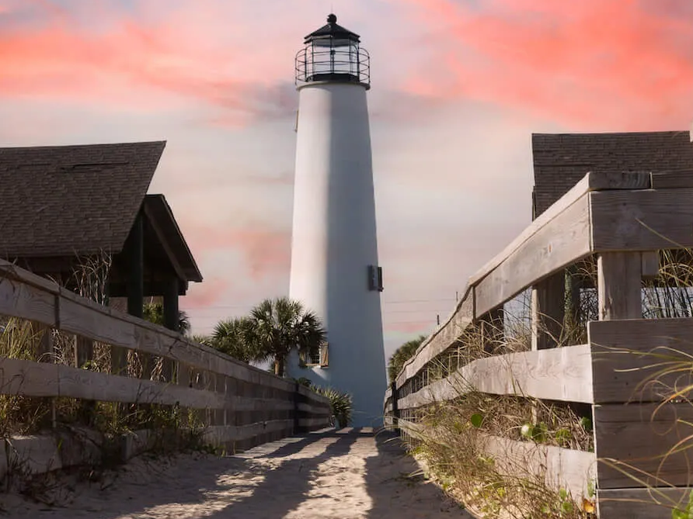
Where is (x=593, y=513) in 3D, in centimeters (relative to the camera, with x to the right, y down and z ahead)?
(86, 90, 410)

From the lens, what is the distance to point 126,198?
19.4 meters

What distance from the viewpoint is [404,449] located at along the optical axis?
504 inches

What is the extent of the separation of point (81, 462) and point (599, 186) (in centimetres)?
380

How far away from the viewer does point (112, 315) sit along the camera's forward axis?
25.7ft

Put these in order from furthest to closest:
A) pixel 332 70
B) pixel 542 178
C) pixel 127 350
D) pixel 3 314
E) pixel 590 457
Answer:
pixel 332 70
pixel 542 178
pixel 127 350
pixel 3 314
pixel 590 457

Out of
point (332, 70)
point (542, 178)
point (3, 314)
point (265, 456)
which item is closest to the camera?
point (3, 314)

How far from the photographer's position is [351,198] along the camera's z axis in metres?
33.3

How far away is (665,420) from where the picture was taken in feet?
13.2

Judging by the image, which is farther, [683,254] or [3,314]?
[3,314]

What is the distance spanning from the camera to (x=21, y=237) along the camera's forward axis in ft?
61.0

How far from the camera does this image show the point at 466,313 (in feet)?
25.6

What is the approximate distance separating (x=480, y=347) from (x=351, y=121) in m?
26.7

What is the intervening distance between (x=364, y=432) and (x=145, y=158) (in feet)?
23.8

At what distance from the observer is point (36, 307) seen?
6.17 m

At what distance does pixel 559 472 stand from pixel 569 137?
16.5 metres

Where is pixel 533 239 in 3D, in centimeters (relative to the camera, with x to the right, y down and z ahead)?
(83, -9, 522)

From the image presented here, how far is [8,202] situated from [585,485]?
17.0 metres

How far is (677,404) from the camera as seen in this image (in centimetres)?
400

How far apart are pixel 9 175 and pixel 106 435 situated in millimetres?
14545

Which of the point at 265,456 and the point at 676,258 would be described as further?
the point at 265,456

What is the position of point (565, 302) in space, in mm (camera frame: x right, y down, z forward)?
(1053, 212, 5626)

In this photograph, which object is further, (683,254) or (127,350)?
(127,350)
